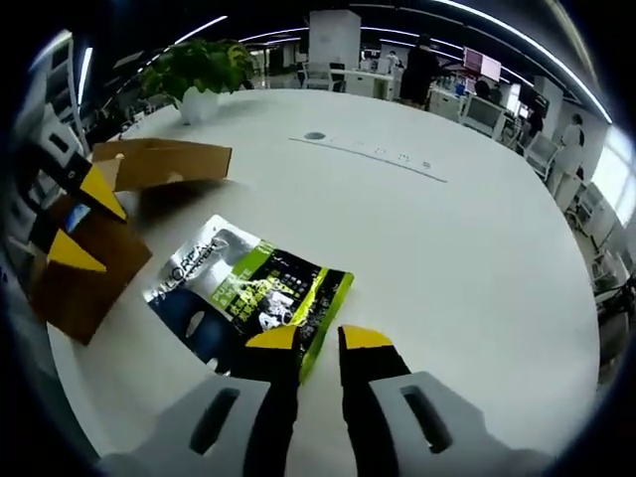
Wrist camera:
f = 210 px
In camera coordinates, pixel (331, 240) has a depth of 0.196 metres.
The scene depth at pixel (471, 282) is 0.161 metres.
Comparing how far pixel (265, 264) and pixel (462, 120) are from the camera, the farther is pixel (462, 120).
From where the picture was taken, pixel (419, 324) is about 0.139 metres away.
Judging by eye, pixel (331, 311) is 0.142 metres from the camera.
Seen from the camera, pixel (455, 288) lies at a depth of 0.158 metres.
The real-world distance between pixel (265, 264) and pixel (419, 324) is approximately 0.136 metres.
